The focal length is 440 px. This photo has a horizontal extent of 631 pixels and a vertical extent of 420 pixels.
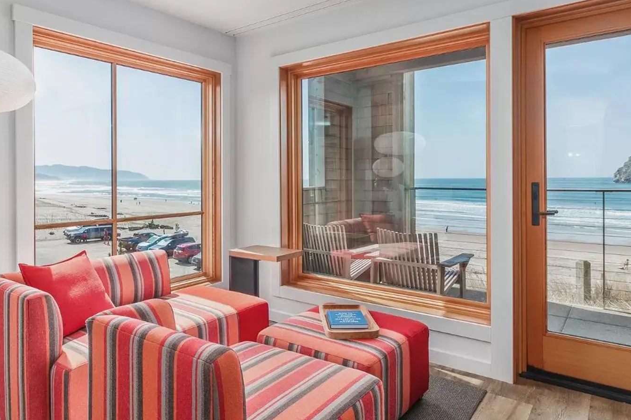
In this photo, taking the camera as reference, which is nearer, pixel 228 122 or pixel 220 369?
pixel 220 369

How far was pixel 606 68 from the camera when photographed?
2.64 meters

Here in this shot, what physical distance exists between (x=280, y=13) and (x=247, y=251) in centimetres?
195

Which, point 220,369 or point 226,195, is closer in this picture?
point 220,369

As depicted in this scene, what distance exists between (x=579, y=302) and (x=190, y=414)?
2.48m

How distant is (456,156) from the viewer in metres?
3.14

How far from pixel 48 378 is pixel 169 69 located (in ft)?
8.31

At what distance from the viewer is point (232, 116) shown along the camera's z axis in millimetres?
4044

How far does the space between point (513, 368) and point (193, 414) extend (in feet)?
7.34

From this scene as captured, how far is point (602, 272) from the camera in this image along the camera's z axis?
2.75m

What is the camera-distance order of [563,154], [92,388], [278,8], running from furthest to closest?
[278,8], [563,154], [92,388]

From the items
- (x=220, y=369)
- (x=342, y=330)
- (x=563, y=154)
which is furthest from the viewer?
(x=563, y=154)

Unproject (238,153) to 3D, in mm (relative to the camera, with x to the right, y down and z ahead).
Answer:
(-734, -535, 4085)

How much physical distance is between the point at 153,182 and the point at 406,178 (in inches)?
80.1

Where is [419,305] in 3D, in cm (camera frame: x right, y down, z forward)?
(74, 68, 332)

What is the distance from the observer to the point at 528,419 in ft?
7.96

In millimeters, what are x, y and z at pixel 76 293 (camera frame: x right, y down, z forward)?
(-1281, 446, 2284)

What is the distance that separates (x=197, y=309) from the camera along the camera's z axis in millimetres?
2779

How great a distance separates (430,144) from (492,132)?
19.2 inches

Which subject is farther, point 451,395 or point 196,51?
point 196,51

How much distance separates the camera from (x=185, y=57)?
3.52 meters

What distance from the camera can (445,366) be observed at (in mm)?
3081

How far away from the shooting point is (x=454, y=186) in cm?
315
